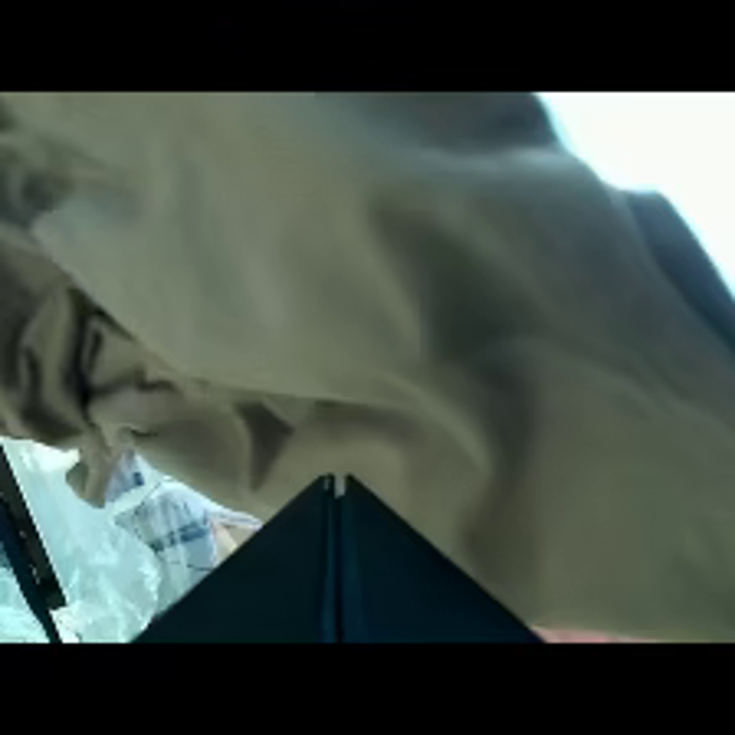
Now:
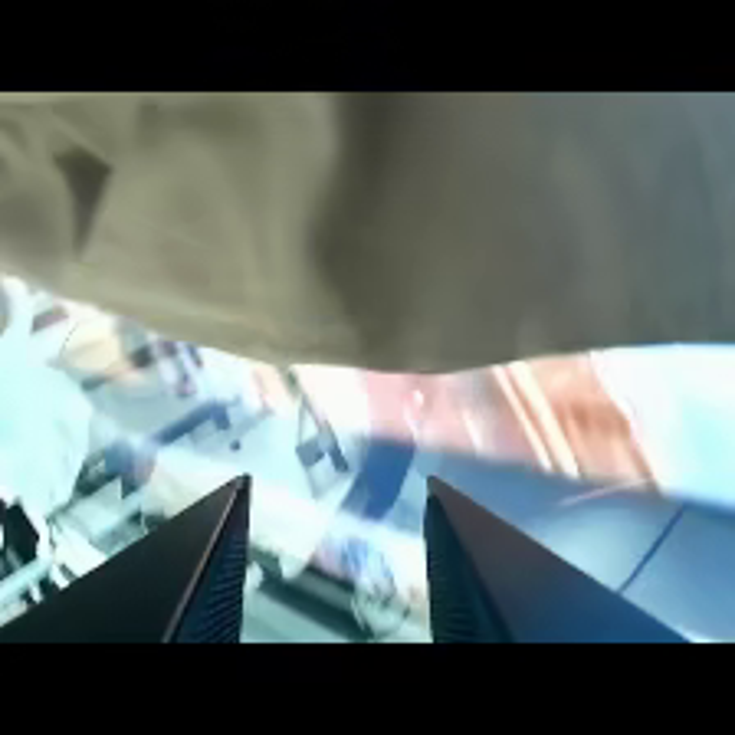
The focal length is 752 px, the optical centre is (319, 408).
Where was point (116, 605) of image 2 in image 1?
on the gripper
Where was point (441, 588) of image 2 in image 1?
on the gripper
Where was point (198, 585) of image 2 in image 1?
on the gripper
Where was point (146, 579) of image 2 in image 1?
on the gripper
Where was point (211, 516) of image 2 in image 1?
on the gripper
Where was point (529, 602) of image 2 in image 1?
on the gripper
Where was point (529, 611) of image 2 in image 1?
on the gripper
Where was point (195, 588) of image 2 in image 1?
on the gripper
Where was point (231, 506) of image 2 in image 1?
on the gripper
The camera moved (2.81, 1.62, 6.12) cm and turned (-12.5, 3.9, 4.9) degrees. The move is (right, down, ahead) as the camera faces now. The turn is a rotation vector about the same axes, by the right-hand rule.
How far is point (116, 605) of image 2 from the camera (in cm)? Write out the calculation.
In image 1: it moves with the camera, so can't triangulate
Depth ≈ 10.7 cm
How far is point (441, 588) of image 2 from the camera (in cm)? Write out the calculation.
In image 1: it moves with the camera, so can't triangulate
Depth ≈ 14.8 cm
